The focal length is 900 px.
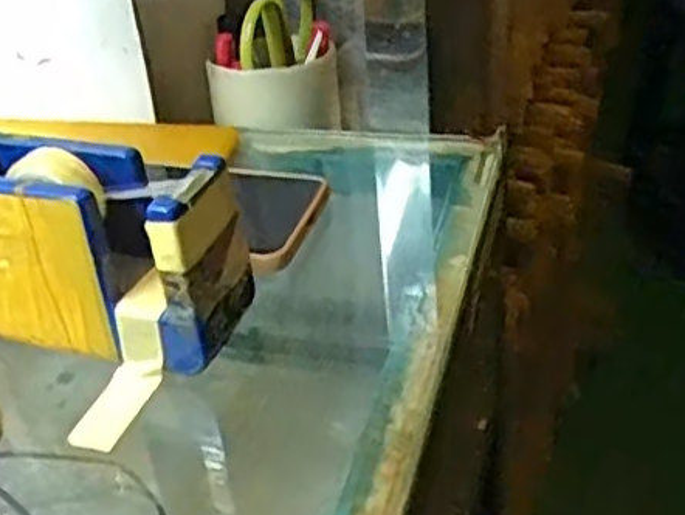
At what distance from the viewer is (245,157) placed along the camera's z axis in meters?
0.52

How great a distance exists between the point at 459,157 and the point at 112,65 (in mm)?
209

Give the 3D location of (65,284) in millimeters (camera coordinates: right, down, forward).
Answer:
(-109, 11, 348)

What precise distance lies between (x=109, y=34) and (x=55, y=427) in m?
0.24

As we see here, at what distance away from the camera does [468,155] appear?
486mm

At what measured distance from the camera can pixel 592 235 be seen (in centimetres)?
105.9

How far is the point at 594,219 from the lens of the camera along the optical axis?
41.65 inches

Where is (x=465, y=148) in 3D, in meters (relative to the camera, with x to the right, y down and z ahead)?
(0.067, -0.060, 0.492)

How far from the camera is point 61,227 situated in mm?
333

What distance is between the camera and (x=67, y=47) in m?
0.52

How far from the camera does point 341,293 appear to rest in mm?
622

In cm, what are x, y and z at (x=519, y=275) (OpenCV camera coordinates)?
(19.2, 1.9, 98.7)

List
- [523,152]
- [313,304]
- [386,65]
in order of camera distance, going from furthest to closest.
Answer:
[523,152] > [313,304] > [386,65]

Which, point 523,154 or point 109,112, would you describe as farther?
point 523,154

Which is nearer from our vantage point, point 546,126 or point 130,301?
point 130,301

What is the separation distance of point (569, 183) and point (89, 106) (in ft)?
2.07

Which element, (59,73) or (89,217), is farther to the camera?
(59,73)

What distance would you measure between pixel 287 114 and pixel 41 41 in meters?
0.15

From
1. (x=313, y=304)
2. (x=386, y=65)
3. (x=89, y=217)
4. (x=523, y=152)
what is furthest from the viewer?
(x=523, y=152)

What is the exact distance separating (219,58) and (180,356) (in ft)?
0.82

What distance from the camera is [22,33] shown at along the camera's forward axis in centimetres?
53.3

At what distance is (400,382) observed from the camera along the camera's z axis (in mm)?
347

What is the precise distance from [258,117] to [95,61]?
10.1cm
